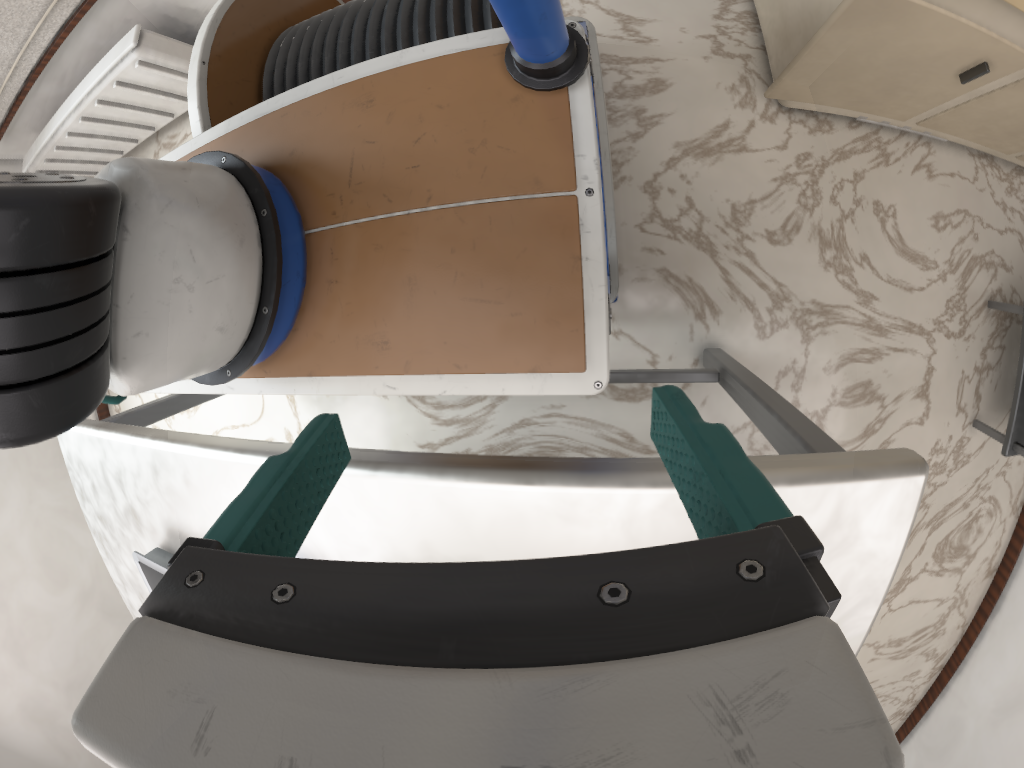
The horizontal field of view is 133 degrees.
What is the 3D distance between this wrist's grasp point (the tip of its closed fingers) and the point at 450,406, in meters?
1.074

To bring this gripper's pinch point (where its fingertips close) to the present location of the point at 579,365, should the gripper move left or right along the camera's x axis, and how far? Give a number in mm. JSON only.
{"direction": "right", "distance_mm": 47}

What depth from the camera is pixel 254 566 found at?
6.3cm

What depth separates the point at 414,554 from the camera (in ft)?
1.292

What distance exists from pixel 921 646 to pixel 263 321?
2378 millimetres

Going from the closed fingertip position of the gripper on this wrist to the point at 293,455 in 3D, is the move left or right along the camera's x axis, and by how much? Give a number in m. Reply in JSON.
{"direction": "left", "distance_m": 0.061}

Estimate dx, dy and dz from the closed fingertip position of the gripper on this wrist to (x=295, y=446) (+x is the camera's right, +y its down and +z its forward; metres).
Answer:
(-0.063, 0.006, -0.023)

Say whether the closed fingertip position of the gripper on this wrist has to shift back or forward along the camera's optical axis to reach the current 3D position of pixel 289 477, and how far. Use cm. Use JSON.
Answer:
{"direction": "back", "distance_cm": 3.8}

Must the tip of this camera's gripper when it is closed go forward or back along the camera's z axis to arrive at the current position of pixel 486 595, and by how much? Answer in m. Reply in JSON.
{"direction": "back", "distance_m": 0.095}

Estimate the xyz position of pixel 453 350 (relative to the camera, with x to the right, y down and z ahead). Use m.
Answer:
(-0.037, -0.021, 0.277)

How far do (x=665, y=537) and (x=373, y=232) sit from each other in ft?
1.053

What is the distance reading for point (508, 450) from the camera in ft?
3.960

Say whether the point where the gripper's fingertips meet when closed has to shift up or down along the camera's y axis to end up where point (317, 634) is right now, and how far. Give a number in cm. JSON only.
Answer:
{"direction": "down", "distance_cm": 2.1}

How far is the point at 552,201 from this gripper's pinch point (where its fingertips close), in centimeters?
15.3

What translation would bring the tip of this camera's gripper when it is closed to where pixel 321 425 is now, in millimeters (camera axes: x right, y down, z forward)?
(-59, 0, -10)

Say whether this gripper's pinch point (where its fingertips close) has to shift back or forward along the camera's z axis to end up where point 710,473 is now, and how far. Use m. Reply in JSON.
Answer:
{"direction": "back", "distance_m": 0.055}

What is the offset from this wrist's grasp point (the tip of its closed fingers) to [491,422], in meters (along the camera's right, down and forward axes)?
(-0.049, 0.091, 1.045)

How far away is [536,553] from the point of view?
0.363 metres

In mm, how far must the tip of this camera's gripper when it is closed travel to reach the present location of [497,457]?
237

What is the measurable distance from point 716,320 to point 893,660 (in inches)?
68.28
